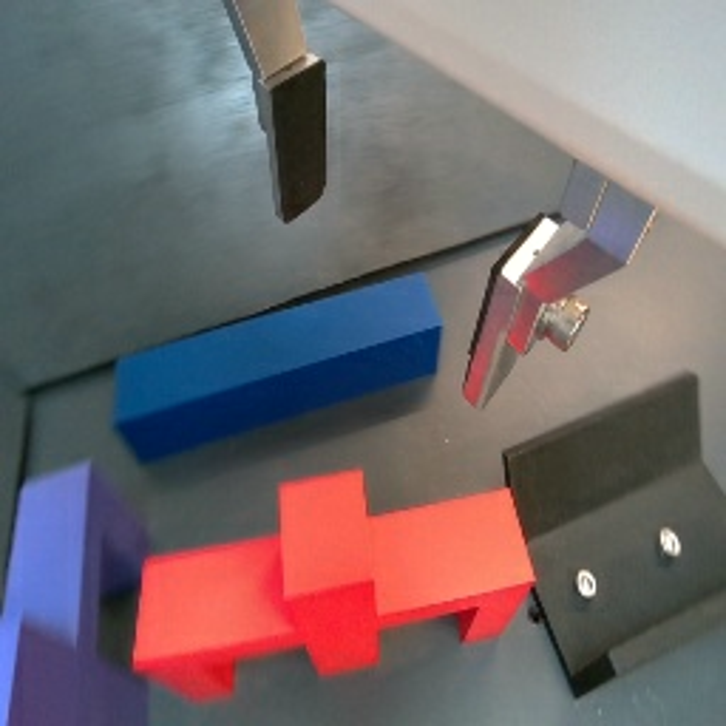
Input: Which is further off, the point at (x=171, y=285) or the point at (x=296, y=112)?
Output: point at (x=171, y=285)
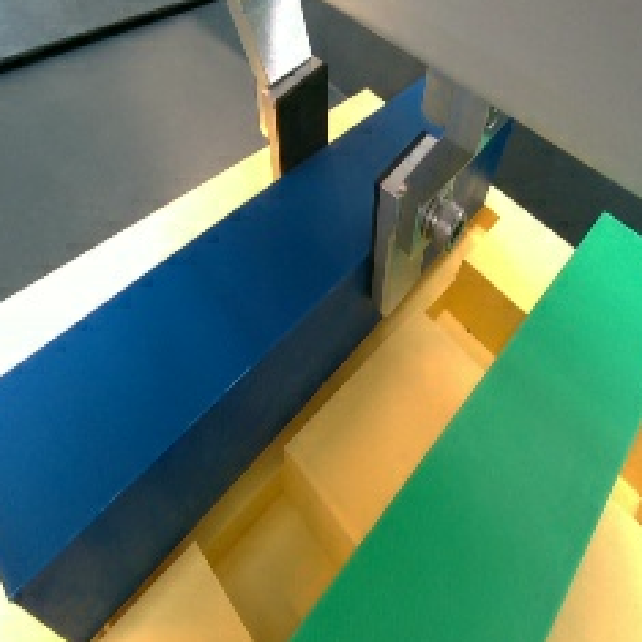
Input: Which is further off, the point at (x=564, y=244) or the point at (x=154, y=400)?
Output: point at (x=564, y=244)
